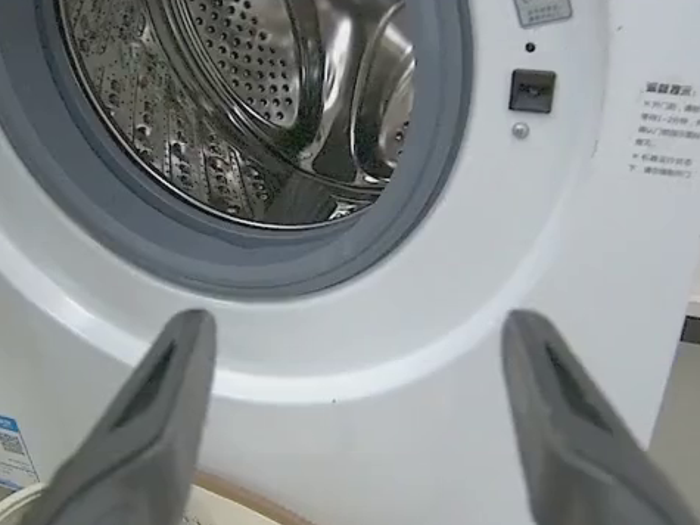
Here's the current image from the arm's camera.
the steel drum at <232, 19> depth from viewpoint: 802 millimeters
